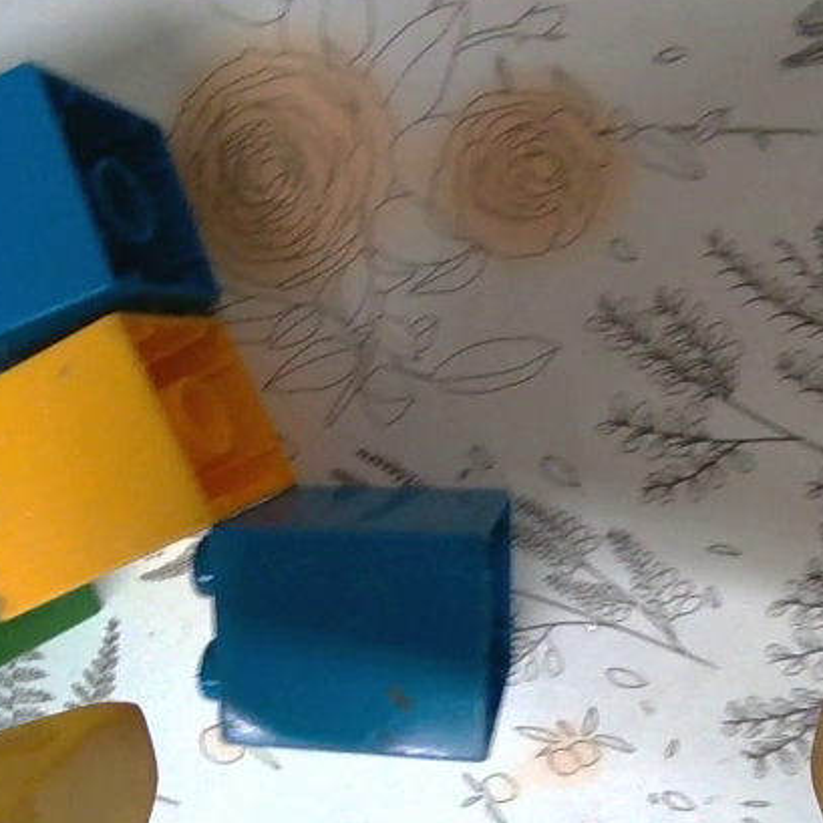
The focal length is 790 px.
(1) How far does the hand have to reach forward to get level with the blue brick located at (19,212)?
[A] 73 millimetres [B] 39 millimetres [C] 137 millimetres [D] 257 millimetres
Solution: B
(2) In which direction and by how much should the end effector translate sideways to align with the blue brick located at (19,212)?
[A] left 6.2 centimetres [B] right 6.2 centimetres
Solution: A
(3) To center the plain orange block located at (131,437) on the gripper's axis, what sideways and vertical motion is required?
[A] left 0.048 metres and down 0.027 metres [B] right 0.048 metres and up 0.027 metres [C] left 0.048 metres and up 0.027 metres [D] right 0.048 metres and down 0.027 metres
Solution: C
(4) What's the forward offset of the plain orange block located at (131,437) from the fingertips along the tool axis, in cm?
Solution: 2.8 centimetres
